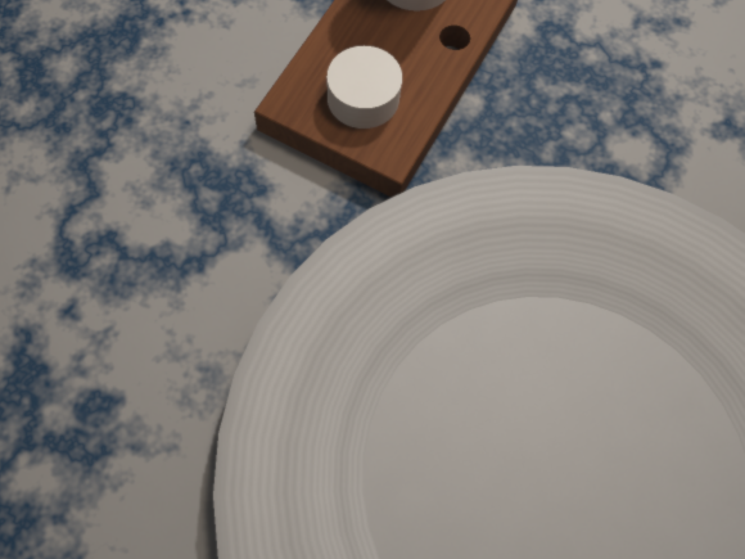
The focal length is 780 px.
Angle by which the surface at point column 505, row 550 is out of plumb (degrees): 90
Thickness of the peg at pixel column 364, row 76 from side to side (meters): 0.030
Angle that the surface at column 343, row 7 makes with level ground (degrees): 0
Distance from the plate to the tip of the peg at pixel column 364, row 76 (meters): 0.015
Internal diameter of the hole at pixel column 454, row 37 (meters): 0.013
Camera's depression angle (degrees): 68
